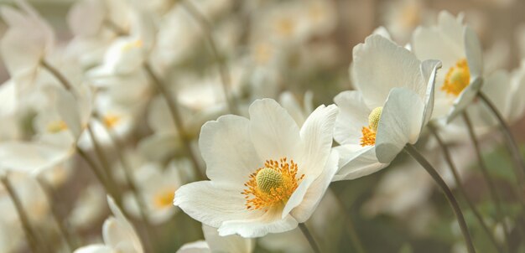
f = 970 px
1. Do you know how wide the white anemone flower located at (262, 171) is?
50 mm
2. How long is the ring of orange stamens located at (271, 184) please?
Roughly 18 mm.
